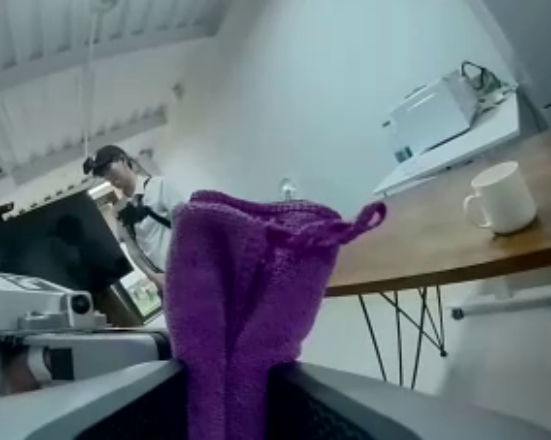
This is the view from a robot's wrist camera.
The camera sees the cloth @ (227, 384) at a depth of 0.09 meters.
The estimated depth of the mug @ (501, 196) from the camera is 0.42 meters.
The segment joining the mug @ (501, 196) and the spot at pixel (309, 10) has a length of 2.47 meters.
